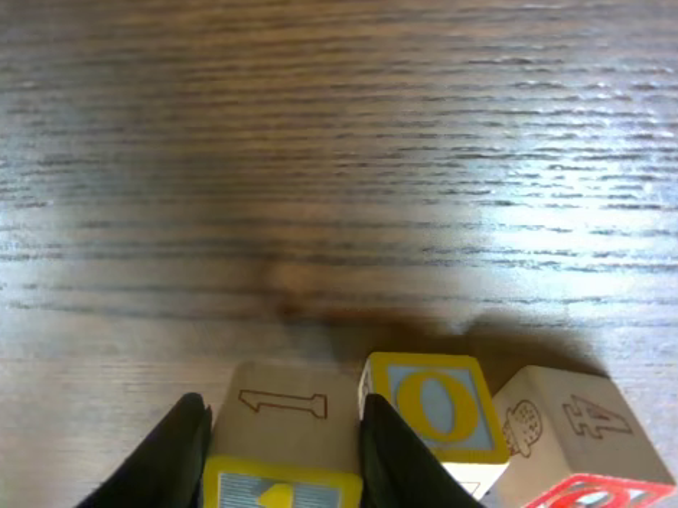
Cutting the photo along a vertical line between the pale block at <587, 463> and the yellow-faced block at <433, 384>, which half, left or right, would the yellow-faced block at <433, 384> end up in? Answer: left
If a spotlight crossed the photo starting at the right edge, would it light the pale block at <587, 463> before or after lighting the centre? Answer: before
